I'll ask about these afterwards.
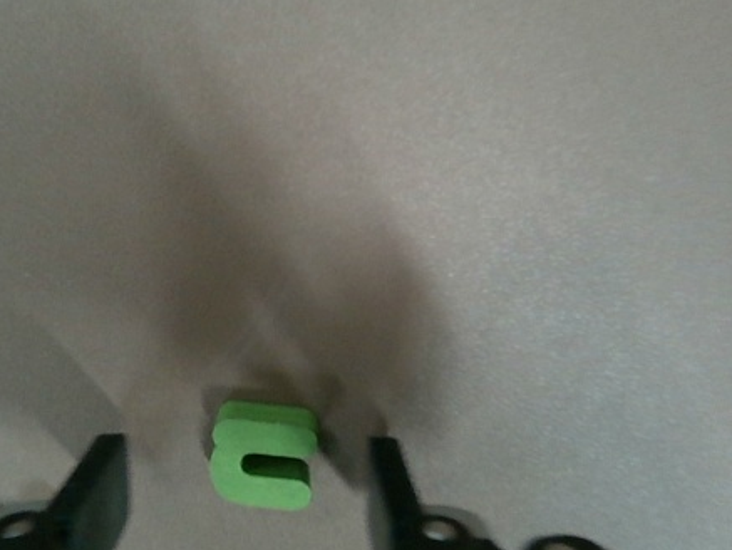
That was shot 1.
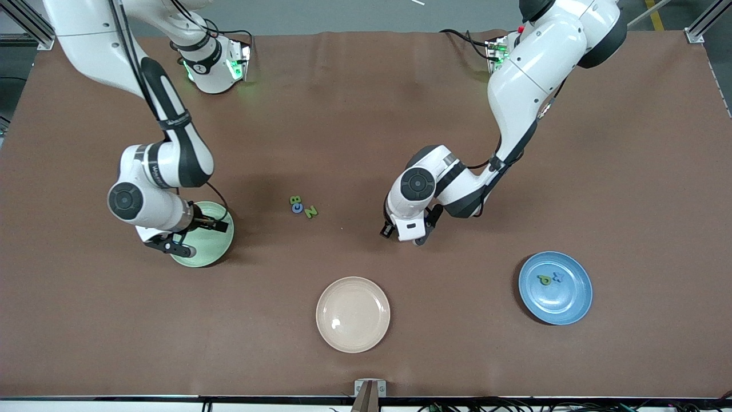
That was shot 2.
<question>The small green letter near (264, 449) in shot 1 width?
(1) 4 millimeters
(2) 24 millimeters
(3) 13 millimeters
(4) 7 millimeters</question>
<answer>2</answer>
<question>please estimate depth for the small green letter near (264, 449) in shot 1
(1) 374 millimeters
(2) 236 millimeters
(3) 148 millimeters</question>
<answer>3</answer>
